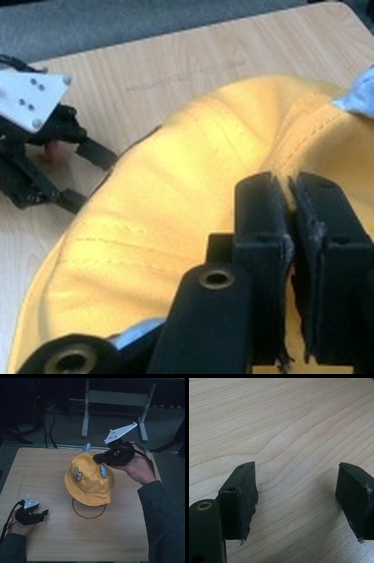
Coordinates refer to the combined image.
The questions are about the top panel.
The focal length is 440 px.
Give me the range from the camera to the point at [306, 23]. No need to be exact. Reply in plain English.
The camera is separated from the point at [306, 23] by 59 cm.
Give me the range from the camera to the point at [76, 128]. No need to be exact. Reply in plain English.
The camera is separated from the point at [76, 128] by 43 cm.
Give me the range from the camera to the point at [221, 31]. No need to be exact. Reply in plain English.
The camera is separated from the point at [221, 31] by 59 cm.
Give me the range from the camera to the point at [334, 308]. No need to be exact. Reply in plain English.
The camera is separated from the point at [334, 308] by 8 cm.
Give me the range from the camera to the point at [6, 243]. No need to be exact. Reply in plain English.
The camera is separated from the point at [6, 243] by 43 cm.
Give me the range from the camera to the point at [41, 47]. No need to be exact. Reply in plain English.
The camera is separated from the point at [41, 47] by 143 cm.
